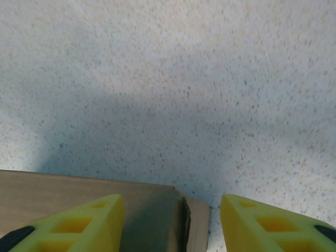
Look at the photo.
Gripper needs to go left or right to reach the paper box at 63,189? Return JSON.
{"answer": "left"}
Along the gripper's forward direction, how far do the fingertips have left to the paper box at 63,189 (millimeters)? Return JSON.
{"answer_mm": 26}
